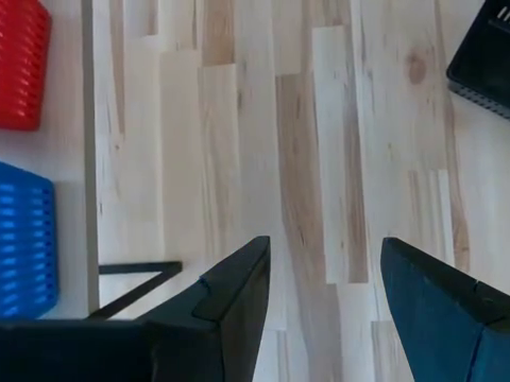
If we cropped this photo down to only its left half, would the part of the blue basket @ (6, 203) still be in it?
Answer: yes
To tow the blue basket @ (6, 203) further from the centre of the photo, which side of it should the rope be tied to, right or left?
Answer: left
